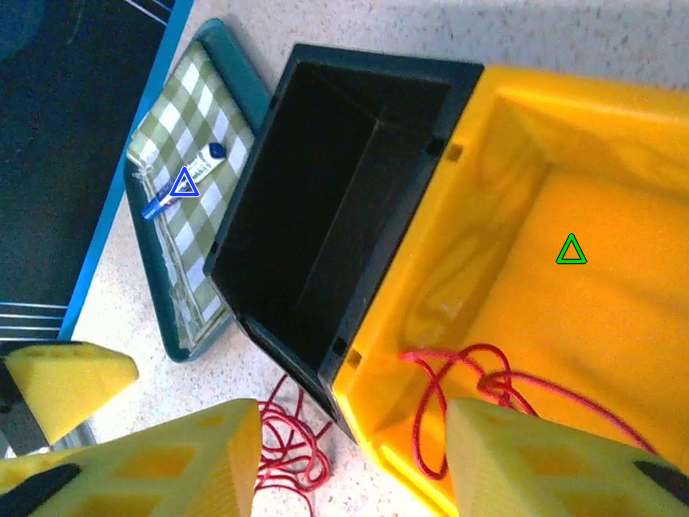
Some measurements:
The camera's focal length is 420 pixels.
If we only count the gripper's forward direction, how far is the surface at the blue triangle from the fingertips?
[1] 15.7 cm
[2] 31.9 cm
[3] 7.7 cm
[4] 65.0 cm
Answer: 2
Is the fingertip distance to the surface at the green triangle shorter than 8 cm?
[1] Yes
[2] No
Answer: 2
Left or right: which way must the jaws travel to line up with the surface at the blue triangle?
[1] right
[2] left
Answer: 2
